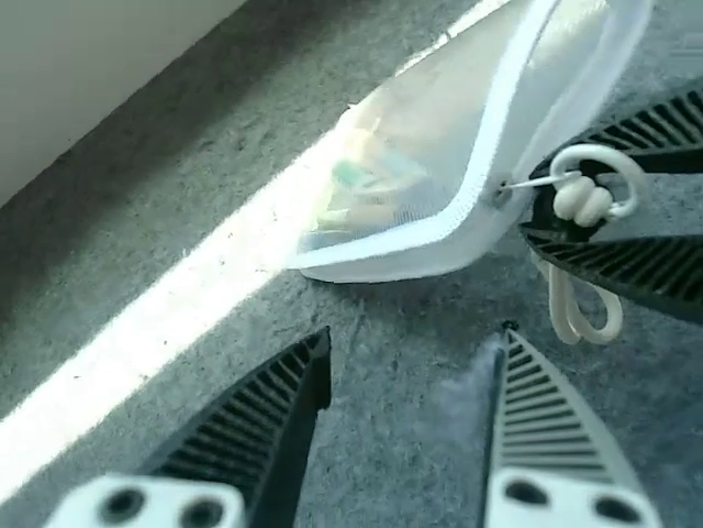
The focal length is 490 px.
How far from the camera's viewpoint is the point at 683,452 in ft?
0.749

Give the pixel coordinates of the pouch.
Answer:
(439, 165)

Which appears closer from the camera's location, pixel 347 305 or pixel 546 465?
pixel 546 465

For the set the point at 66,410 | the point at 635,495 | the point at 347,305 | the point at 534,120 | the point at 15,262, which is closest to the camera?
the point at 635,495

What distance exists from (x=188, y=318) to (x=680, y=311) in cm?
30.4

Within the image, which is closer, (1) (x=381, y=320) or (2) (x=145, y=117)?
(1) (x=381, y=320)

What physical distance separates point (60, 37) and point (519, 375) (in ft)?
1.439

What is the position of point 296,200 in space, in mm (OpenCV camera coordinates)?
(-40, -47, 356)

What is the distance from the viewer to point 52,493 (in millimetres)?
326

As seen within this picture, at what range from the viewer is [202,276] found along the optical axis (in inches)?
14.02

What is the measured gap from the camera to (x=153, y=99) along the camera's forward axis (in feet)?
1.480

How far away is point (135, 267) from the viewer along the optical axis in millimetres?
380

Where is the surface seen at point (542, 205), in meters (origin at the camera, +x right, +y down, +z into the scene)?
(0.055, -0.017, 0.143)

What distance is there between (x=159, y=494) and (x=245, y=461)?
0.58 inches

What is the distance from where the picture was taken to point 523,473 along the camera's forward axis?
0.248ft

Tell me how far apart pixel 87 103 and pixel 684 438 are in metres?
0.489

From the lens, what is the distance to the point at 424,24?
0.388 metres

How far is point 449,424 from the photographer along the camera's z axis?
0.870ft
